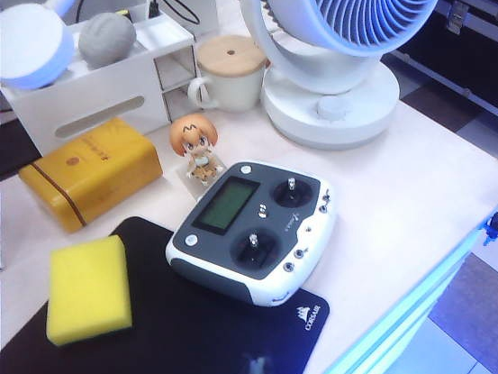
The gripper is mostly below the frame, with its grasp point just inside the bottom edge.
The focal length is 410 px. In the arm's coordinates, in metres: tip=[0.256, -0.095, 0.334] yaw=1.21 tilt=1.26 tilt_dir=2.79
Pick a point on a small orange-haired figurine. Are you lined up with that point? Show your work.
Small orange-haired figurine: at (196, 145)
Spot straight below the gripper: below the picture
Gap right in the picture ≈ -0.117 m
Gap up in the picture ≈ 0.345 m
Picture right, in the arm's axes = (cos(yaw), sin(yaw)) = (cos(1.21), sin(1.21)) = (0.353, 0.936)
Picture up, in the arm's axes = (-sin(yaw), cos(yaw)) = (-0.936, 0.353)
Move = gap right × picture right + gap up × picture up = -0.117 × (0.353, 0.936) + 0.345 × (-0.936, 0.353) = (-0.364, 0.012) m
Goal = tip + move = (0.256, -0.095) + (-0.364, 0.012) = (-0.108, -0.083) m
Distance to move = √((-0.364)² + 0.012²) = 0.364 m
Lined up (within 0.02 m)? 0.364 ≥ 0.02, so no
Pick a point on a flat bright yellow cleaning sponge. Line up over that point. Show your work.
Flat bright yellow cleaning sponge: at (86, 289)
Spot straight below the gripper: below the picture
Gap right in the picture ≈ -0.204 m
Gap up in the picture ≈ 0.174 m
Picture right, in the arm's axes = (cos(yaw), sin(yaw)) = (cos(1.21), sin(1.21)) = (0.353, 0.936)
Picture up, in the arm's axes = (-sin(yaw), cos(yaw)) = (-0.936, 0.353)
Move = gap right × picture right + gap up × picture up = -0.204 × (0.353, 0.936) + 0.174 × (-0.936, 0.353) = (-0.235, -0.130) m
Goal = tip + move = (0.256, -0.095) + (-0.235, -0.130) = (0.021, -0.225) m
Distance to move = √((-0.235)² + (-0.130)²) = 0.269 m
Lined up already (within 0.02 m)? 0.269 ≥ 0.02, so no
